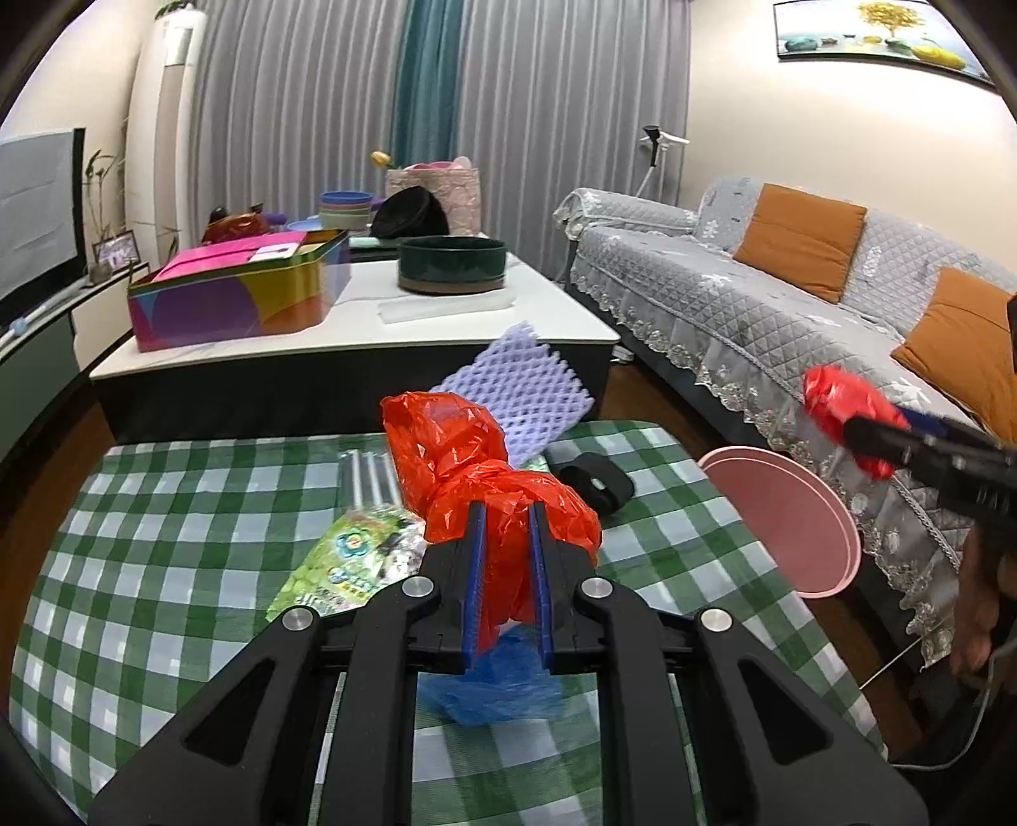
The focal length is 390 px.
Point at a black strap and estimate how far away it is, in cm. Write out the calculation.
Location: (591, 483)
Edge pixels: (573, 459), (623, 504)
Apparent span = √((623 - 573)² + (504 - 459)²) = 67 px
Actual span ≈ 5.2 cm
Depth = focal length × actual span / apparent span = 390 × 5.2 / 67 = 30.3 cm
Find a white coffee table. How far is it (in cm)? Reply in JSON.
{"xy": [355, 330], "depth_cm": 33.7}
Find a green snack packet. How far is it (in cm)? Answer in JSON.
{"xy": [355, 558], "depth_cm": 23.5}
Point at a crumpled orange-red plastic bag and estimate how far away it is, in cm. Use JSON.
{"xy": [470, 464], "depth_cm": 16.9}
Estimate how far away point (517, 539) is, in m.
0.123
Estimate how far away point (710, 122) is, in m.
1.555
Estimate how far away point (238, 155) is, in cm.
135.1
